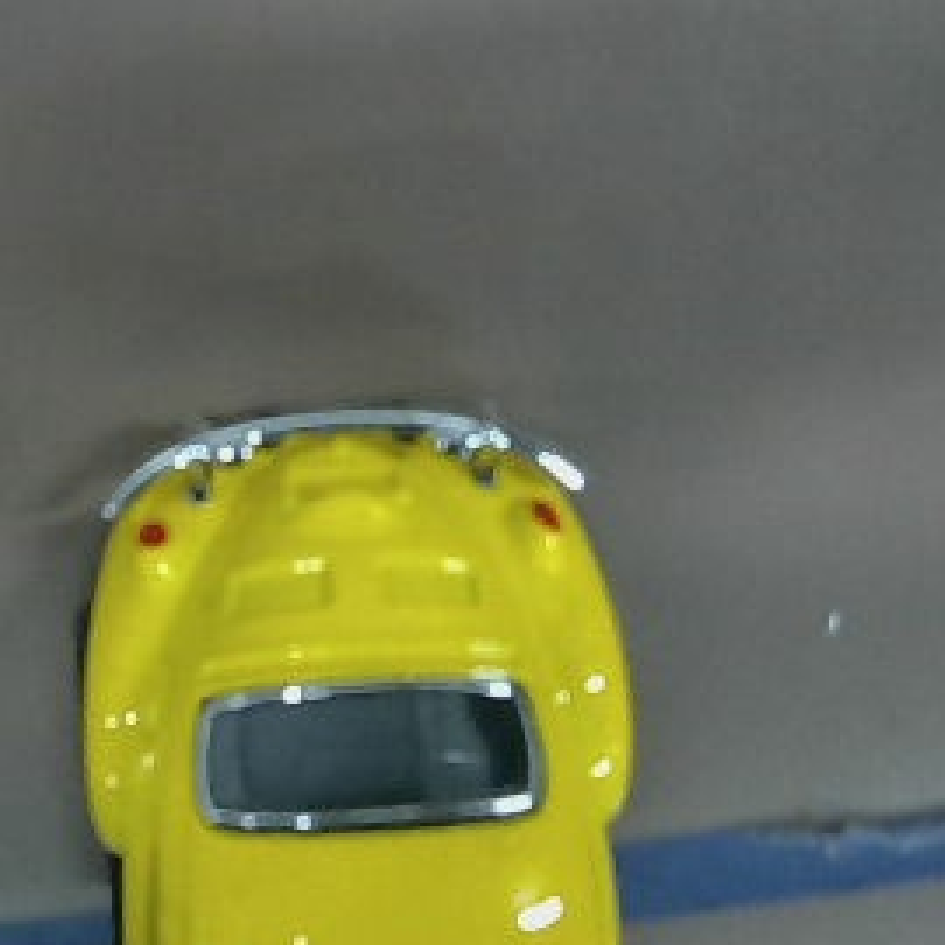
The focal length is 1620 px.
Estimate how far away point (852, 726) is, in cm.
16.7
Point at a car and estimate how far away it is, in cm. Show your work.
Position in the image: (358, 740)
Opposite edges: (117, 859), (610, 859)
Size in pixels = 610 - 117 = 493 px
Real size ≈ 4.1 cm
Depth = focal length × real size / size in pixels = 1620 × 4.1 / 493 = 13.5 cm
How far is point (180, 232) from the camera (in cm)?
13.9
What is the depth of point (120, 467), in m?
0.148
